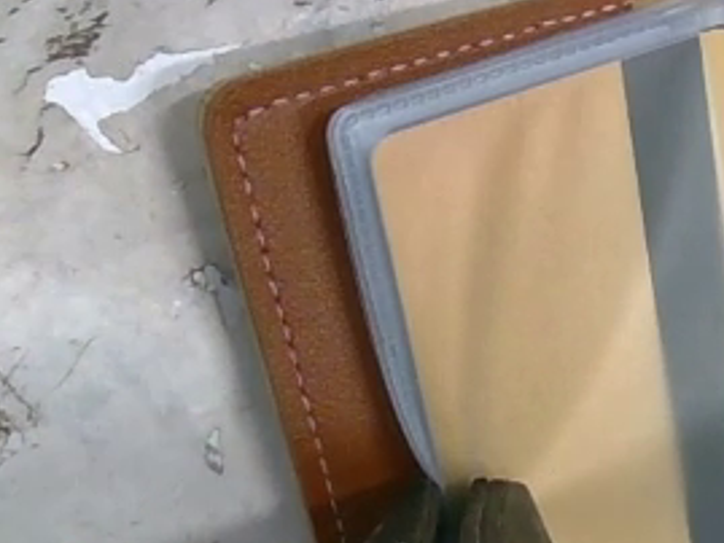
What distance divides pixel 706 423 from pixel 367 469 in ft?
0.161

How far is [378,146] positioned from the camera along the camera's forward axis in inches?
5.26

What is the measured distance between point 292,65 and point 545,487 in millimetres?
62

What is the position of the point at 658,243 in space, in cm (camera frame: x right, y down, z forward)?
(3.9, -0.4, 14.9)

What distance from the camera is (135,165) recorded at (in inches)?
5.28

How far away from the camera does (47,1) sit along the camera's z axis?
0.128 meters

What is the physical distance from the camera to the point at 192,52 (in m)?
0.134

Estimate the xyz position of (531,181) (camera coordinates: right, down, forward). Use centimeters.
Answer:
(2.1, -1.1, 14.1)

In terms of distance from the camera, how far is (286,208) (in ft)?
0.445

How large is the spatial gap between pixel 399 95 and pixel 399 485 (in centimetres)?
4.8

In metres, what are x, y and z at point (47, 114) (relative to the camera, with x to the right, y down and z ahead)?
(-0.033, -0.016, 0.130)

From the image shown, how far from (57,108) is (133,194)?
12 mm

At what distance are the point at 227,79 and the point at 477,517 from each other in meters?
0.057

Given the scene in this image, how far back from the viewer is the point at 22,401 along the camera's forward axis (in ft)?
0.439

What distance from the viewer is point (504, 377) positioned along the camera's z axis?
145 millimetres

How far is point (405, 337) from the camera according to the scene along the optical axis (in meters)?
0.139

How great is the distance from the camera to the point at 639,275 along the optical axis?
0.149 metres
